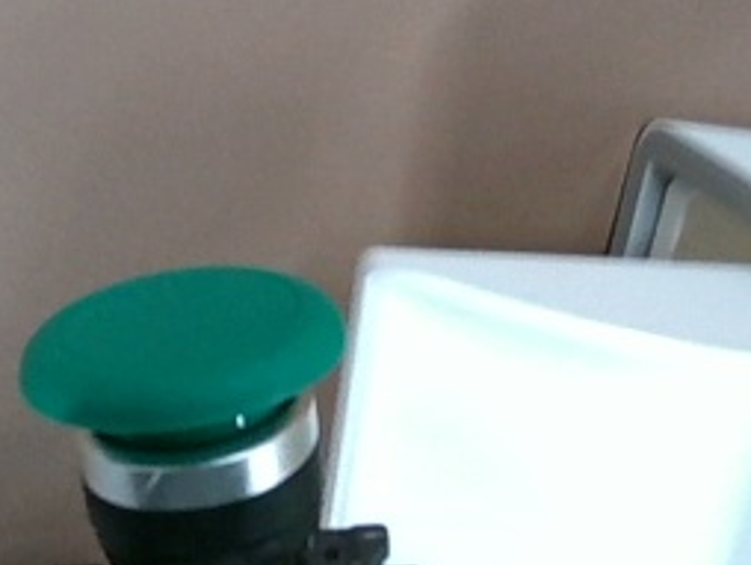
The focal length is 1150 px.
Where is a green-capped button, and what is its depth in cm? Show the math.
Pixel: (178, 359)
Endpoints: (22, 357), (338, 357)
Size in pixels = 338 − 22 = 316 px
Physical size ≈ 3.7 cm
Depth = focal length × physical size / size in pixels = 1150 × 3.7 / 316 = 13.5 cm
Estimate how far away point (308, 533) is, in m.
0.139
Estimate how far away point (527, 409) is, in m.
0.287
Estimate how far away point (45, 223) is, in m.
0.343
